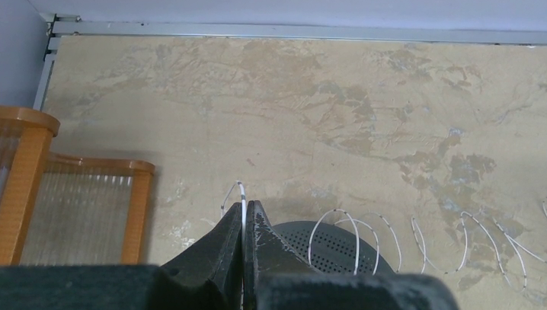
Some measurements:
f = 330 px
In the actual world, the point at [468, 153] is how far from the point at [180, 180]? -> 37.4cm
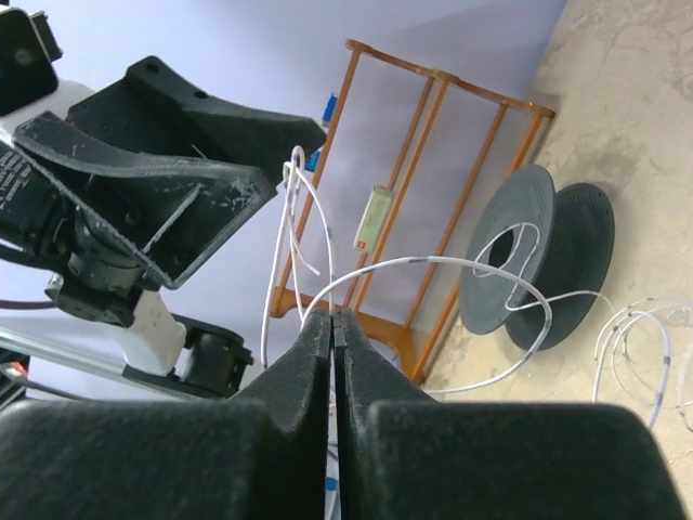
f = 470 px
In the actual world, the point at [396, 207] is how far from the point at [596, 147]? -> 30.6cm
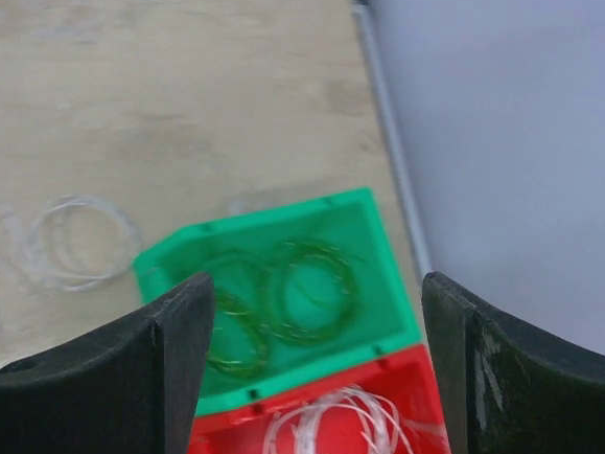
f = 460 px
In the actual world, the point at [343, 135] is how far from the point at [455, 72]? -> 11.6cm
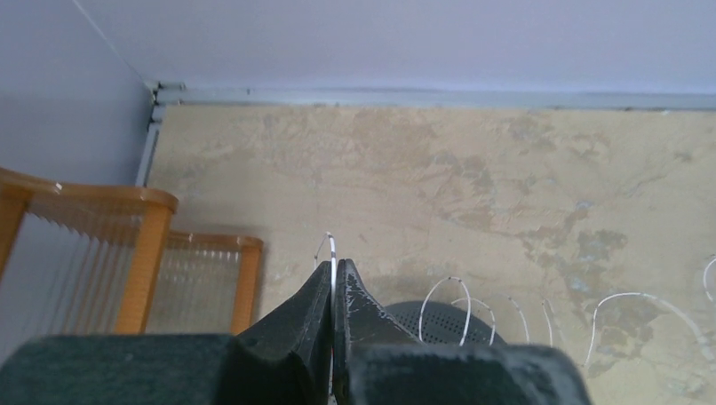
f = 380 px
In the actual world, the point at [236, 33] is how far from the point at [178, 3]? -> 6.9cm
